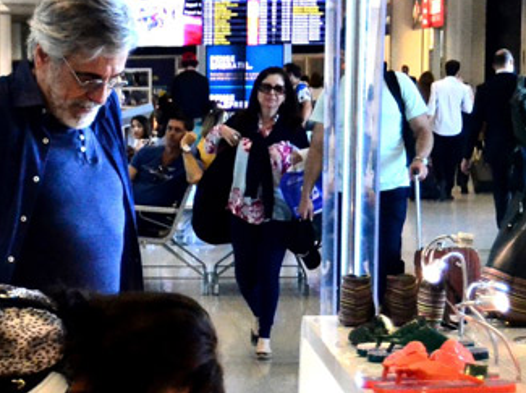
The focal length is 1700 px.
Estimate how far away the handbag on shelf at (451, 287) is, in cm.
355.1
